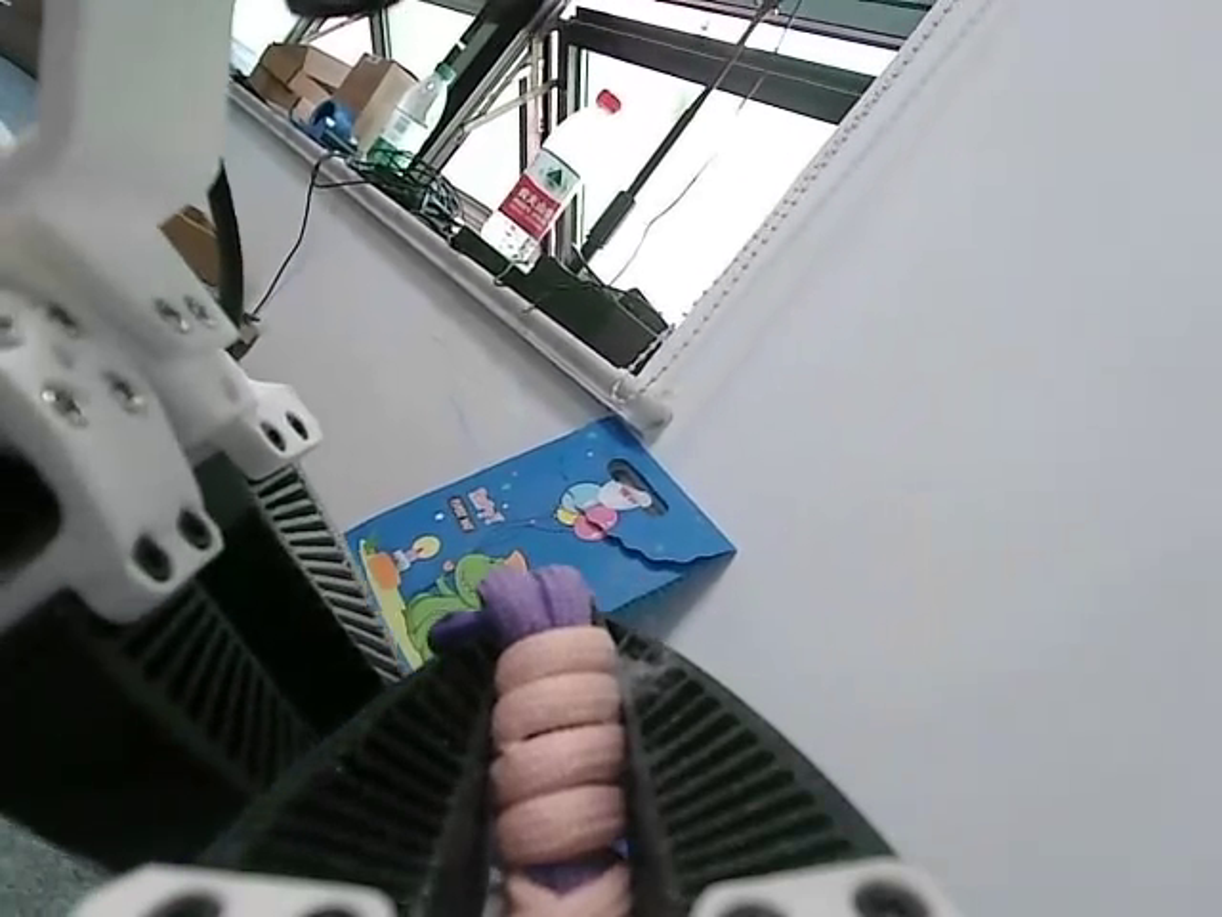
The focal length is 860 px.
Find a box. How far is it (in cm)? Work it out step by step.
Position in the image: (371, 90)
Edges: (353, 118), (394, 61)
Size in pixels = √((394 - 353)² + (118 - 61)²) = 70 px
True size ≈ 11.7 cm
Distance = focal length · true size / size in pixels = 860 · 11.7 / 70 = 143.7 cm
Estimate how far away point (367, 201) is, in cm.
114.8
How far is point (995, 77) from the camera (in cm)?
69.1
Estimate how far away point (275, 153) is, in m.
1.408
